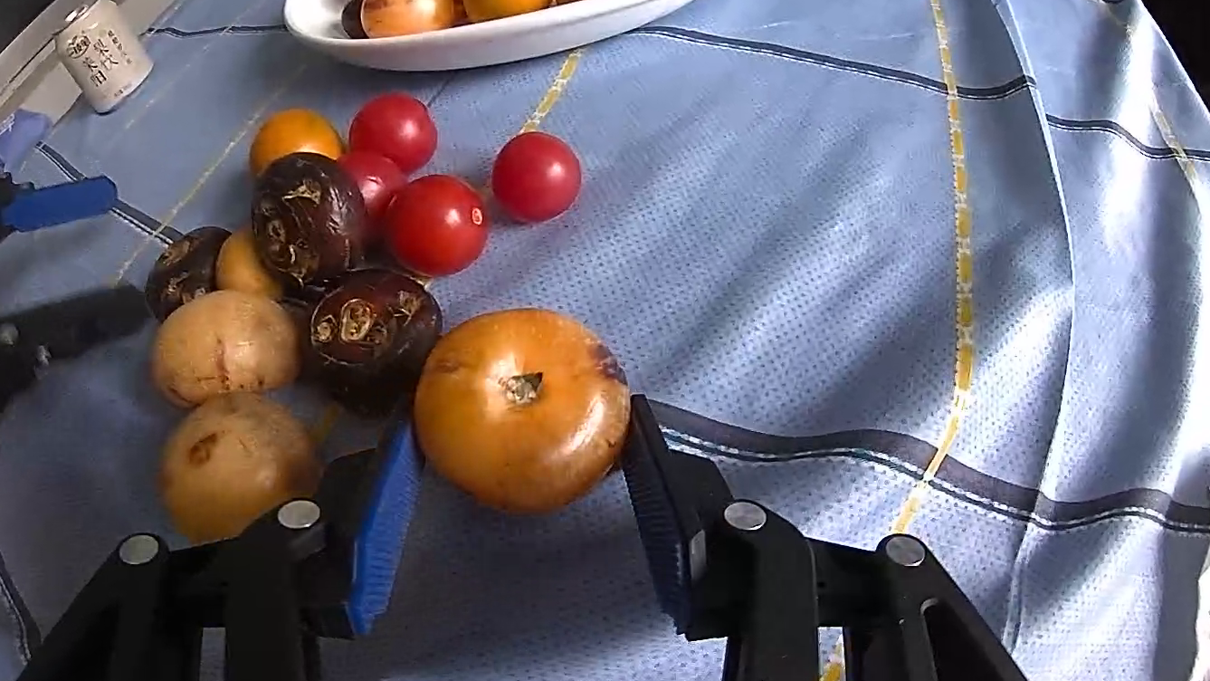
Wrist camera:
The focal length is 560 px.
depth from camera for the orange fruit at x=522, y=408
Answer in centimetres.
That's 10.1 cm.
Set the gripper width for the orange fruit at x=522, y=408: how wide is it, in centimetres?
Roughly 4.3 cm.
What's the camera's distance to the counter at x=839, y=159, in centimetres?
I'd say 16.2 cm.
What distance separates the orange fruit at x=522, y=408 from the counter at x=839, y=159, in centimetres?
13.7 cm
